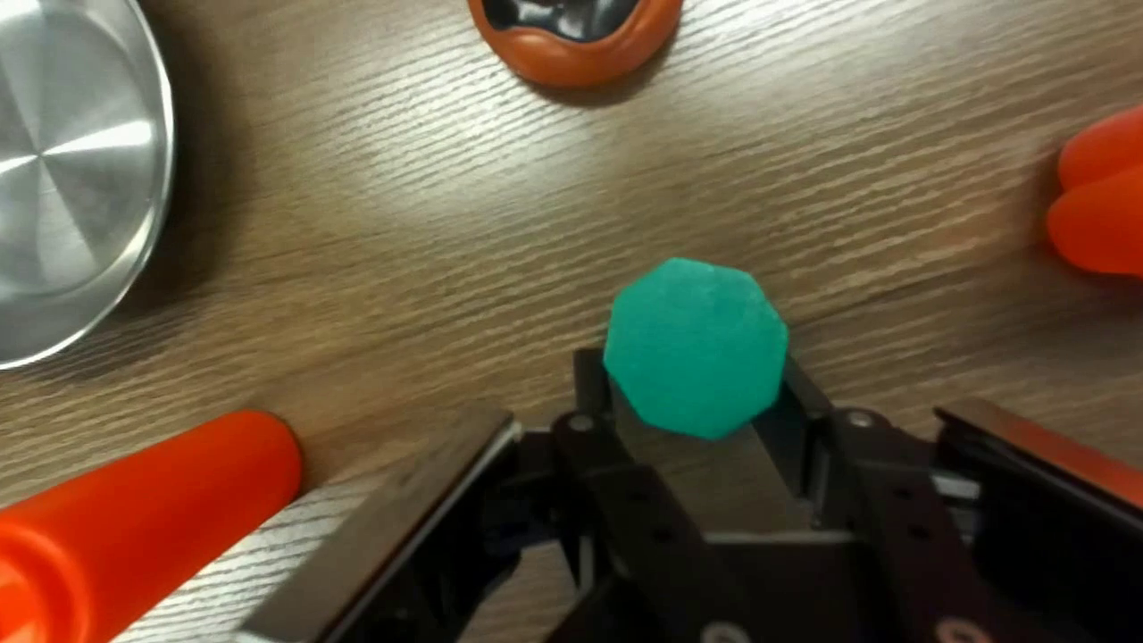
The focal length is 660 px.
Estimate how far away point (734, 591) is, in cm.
7.5
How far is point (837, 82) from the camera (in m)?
0.18
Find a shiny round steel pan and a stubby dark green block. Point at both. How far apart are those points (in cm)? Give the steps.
Shiny round steel pan: pixel (85, 87), depth ≈ 21.2 cm
Stubby dark green block: pixel (696, 333), depth ≈ 14.8 cm
Difference in the image plane ≈ 20.2 cm
Depth difference = 21.2 − 14.8 = 6.4 cm
Straight-line distance = √(difference in the image plane² + depth difference²) = √(20.2² + 6.4²) = 21.2 cm
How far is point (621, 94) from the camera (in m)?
0.19
